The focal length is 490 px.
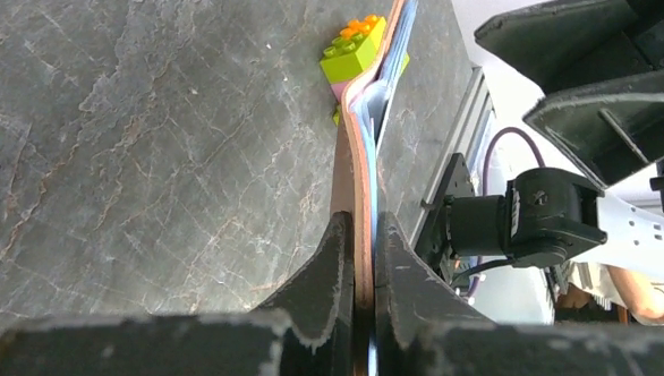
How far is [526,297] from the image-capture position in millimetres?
795

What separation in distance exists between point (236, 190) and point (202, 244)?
3.7 centimetres

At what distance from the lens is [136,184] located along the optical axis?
0.740 ft

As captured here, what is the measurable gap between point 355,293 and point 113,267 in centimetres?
15.8

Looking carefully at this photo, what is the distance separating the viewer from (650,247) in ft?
1.400

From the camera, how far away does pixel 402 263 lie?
3.94 inches

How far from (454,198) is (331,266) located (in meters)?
0.429

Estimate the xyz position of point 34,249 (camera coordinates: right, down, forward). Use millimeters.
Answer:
(-109, 22, 190)

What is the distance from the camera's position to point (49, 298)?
0.193 metres

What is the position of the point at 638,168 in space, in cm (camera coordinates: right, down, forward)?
(14.6, -0.9, 22.1)

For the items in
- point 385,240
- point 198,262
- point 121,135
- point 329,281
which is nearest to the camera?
point 329,281

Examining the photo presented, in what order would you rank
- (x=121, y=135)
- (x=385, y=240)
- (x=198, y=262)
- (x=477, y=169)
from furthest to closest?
(x=477, y=169) → (x=198, y=262) → (x=121, y=135) → (x=385, y=240)

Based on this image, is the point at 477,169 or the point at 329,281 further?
the point at 477,169

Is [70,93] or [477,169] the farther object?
[477,169]

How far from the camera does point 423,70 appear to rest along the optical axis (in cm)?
52.2

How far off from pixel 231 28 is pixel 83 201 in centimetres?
13.0

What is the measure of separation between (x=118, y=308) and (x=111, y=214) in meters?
0.039

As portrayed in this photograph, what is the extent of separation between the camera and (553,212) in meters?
0.419

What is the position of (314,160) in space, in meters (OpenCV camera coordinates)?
(-0.011, -0.019, 0.340)

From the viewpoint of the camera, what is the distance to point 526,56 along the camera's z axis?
228mm

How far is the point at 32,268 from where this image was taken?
18.9cm

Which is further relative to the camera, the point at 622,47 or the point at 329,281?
the point at 622,47

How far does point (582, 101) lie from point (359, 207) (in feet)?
0.389
